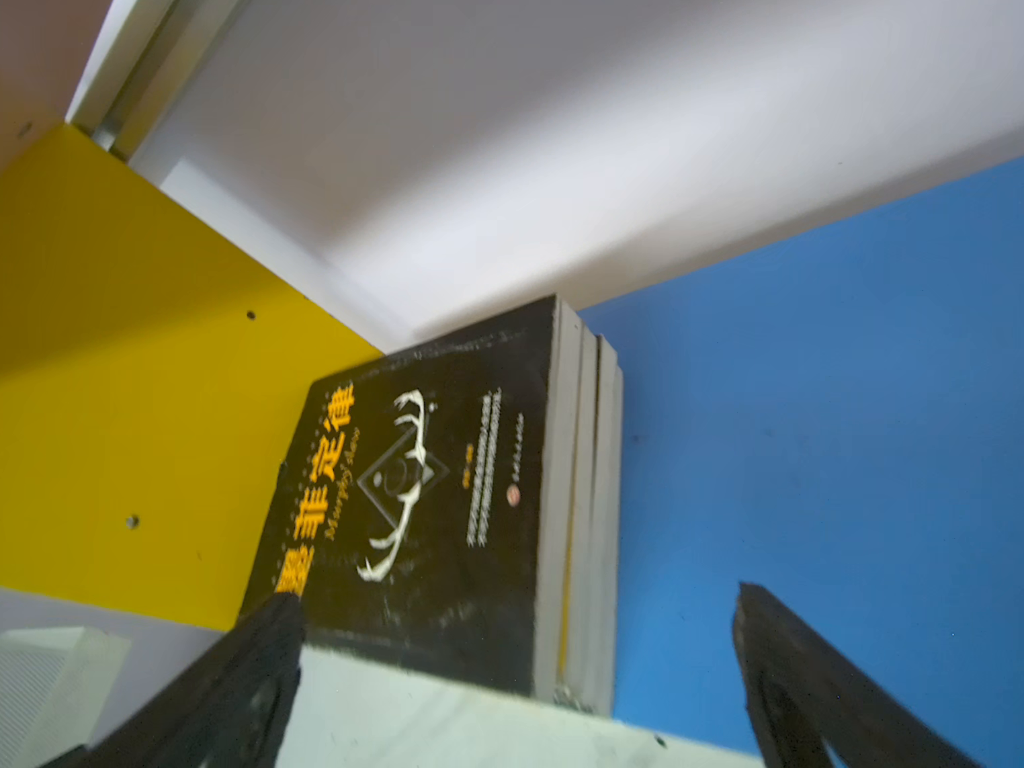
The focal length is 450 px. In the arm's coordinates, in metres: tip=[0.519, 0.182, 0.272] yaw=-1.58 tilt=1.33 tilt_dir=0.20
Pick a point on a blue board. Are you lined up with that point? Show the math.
Blue board: at (892, 450)
Where the gripper would land if lowered straight down: (711, 697)
Gap right in the image ≈ 0.084 m
Gap up in the image ≈ 0.058 m
Image right, in the arm's axes = (cos(yaw), sin(yaw)) = (cos(-1.58), sin(-1.58)) = (-0.009, -1.000)
Image up, in the arm's axes = (-sin(yaw), cos(yaw)) = (1.000, -0.009)
Move = gap right × image right + gap up × image up = 0.084 × (-0.009, -1.000) + 0.058 × (1.000, -0.009) = (0.057, -0.085) m
Goal = tip + move = (0.519, 0.182) + (0.057, -0.085) = (0.576, 0.097) m
Length of the move = √(0.057² + (-0.085)²) = 0.102 m
Lined up (within 0.02 m)? 0.102 ≥ 0.02, so no
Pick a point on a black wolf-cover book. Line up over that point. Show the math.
Black wolf-cover book: at (404, 514)
Where the gripper would land if lowered straight down: (711, 697)
Gap right in the image ≈ -0.099 m
Gap up in the image ≈ 0.070 m
Image right, in the arm's axes = (cos(yaw), sin(yaw)) = (cos(-1.58), sin(-1.58)) = (-0.009, -1.000)
Image up, in the arm's axes = (-sin(yaw), cos(yaw)) = (1.000, -0.009)
Move = gap right × image right + gap up × image up = -0.099 × (-0.009, -1.000) + 0.070 × (1.000, -0.009) = (0.071, 0.098) m
Goal = tip + move = (0.519, 0.182) + (0.071, 0.098) = (0.590, 0.280) m
Length of the move = √(0.071² + 0.098²) = 0.121 m
Lined up before moving (within 0.02 m)? 0.121 ≥ 0.02, so no
